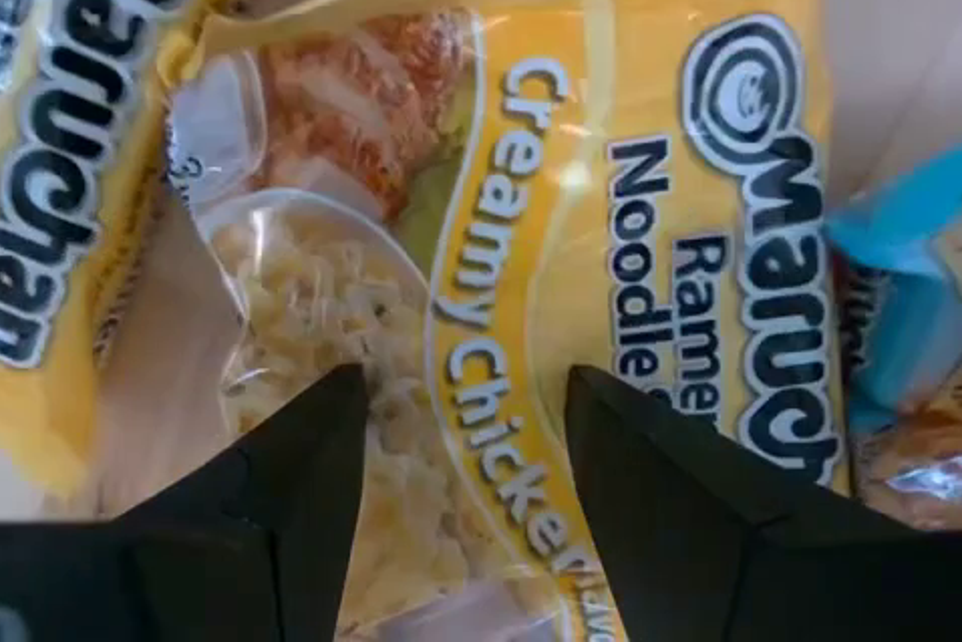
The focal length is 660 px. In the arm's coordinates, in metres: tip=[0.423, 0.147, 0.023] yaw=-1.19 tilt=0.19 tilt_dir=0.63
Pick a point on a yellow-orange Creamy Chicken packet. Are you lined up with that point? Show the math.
Yellow-orange Creamy Chicken packet: pixel (562, 280)
Where the gripper would land: (470, 394)
Error right in the picture ≈ 0.014 m
Error up in the picture ≈ 0.019 m
Picture right, in the arm's axes = (cos(yaw), sin(yaw)) = (cos(-1.19), sin(-1.19)) = (0.372, -0.928)
Picture up, in the arm's axes = (-sin(yaw), cos(yaw)) = (0.928, 0.372)
Move = error right * picture right + error up * picture up = 0.014 * (0.372, -0.928) + 0.019 * (0.928, 0.372) = (0.023, -0.006) m
Target = tip + move = (0.423, 0.147) + (0.023, -0.006) = (0.446, 0.141) m
Distance to move = sqrt(0.023^2 + (-0.006)^2) = 0.024 m
Lined up (within 0.02 m)? 0.024 >= 0.02, so no
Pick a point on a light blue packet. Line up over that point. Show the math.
Light blue packet: pixel (938, 266)
Where the gripper would land: (470, 394)
Error right in the picture ≈ 0.070 m
Error up in the picture ≈ 0.022 m
Picture right, in the arm's axes = (cos(yaw), sin(yaw)) = (cos(-1.19), sin(-1.19)) = (0.372, -0.928)
Picture up, in the arm's axes = (-sin(yaw), cos(yaw)) = (0.928, 0.372)
Move = error right * picture right + error up * picture up = 0.070 * (0.372, -0.928) + 0.022 * (0.928, 0.372) = (0.046, -0.057) m
Target = tip + move = (0.423, 0.147) + (0.046, -0.057) = (0.469, 0.090) m
Distance to move = sqrt(0.046^2 + (-0.057)^2) = 0.073 m
Lined up before the move (within 0.02 m)? 0.073 >= 0.02, so no
